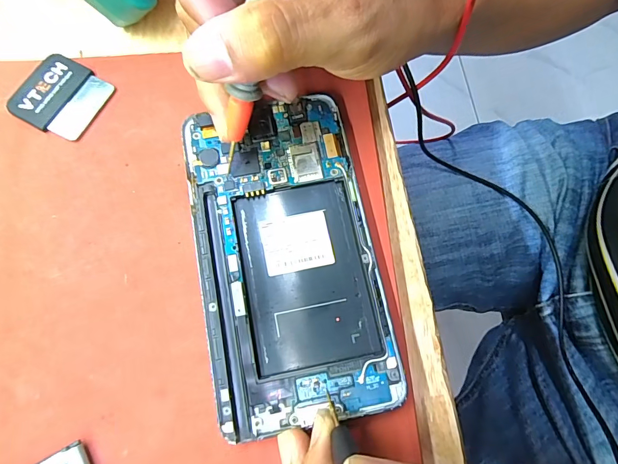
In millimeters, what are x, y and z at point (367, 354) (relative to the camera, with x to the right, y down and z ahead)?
(25, 52, 164)

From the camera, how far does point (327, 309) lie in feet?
0.560

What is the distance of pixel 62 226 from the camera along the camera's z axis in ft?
0.599

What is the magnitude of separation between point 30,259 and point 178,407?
96 mm

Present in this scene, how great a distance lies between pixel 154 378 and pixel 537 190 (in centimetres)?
32.2

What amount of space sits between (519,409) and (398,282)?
0.875ft

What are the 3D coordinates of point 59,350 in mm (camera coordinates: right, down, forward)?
(-106, 51, 167)

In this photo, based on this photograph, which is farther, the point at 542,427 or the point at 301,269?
the point at 542,427

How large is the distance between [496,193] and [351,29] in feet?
0.813

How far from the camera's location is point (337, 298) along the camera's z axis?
0.172 meters

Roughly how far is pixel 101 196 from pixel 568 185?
35.4cm

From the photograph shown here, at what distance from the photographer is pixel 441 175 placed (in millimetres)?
334

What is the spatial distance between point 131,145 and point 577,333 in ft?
1.194

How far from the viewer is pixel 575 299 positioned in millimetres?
325

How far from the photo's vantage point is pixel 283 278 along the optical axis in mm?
174

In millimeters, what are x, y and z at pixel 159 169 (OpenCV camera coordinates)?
(-72, -30, 190)

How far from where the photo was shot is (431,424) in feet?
0.550

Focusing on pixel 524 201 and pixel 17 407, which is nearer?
pixel 17 407

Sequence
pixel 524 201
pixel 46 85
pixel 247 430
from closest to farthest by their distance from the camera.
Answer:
pixel 247 430 < pixel 46 85 < pixel 524 201

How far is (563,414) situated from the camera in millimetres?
328

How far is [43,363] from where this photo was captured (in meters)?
0.165

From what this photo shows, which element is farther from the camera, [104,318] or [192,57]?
[104,318]

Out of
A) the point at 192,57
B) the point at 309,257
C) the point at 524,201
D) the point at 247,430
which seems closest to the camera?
the point at 192,57
